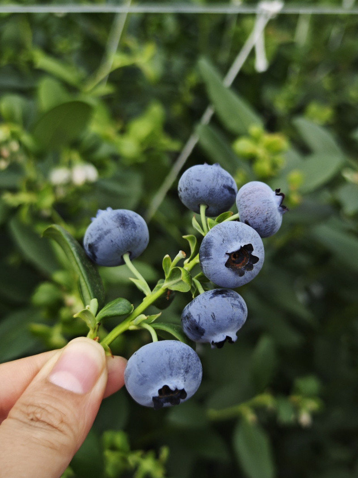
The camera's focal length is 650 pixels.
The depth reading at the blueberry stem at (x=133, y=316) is 158 mm.
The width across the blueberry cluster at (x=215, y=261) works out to 56 mm.
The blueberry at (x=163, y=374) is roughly 17 mm across.
